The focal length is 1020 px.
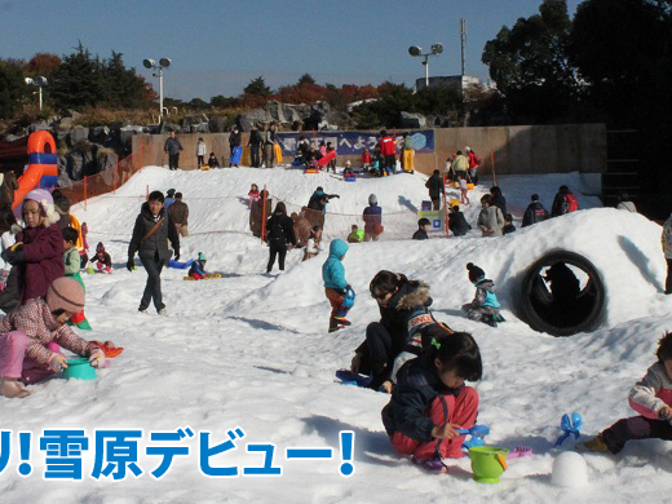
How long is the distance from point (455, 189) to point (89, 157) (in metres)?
14.6

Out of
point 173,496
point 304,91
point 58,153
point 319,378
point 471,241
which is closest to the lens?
point 173,496

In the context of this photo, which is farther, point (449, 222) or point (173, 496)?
point (449, 222)

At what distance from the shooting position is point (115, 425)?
18.8 feet

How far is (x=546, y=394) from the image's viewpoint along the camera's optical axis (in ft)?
26.3

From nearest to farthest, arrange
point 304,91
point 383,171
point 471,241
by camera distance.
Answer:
point 471,241, point 383,171, point 304,91

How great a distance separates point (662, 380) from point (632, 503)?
91 centimetres

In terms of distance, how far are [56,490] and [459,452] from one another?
211 cm

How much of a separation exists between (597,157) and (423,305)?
2415 cm

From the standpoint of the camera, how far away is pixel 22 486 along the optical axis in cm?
462

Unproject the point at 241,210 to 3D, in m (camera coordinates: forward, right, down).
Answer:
(25.62, -2.38, -1.05)

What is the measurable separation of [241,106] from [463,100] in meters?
13.6

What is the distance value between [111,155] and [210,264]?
50.9 feet

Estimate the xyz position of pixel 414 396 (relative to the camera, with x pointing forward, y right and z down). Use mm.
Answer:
(5424, 411, 759)

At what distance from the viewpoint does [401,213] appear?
69.8 feet

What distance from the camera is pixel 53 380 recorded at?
676cm

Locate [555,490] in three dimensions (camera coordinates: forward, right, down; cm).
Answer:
(511, 108, 118)

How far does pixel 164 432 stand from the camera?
220 inches

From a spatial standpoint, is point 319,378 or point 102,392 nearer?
point 102,392

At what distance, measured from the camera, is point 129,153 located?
34709 mm

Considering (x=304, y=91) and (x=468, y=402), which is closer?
(x=468, y=402)

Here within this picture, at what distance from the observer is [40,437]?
545cm

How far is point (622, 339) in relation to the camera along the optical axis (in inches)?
394
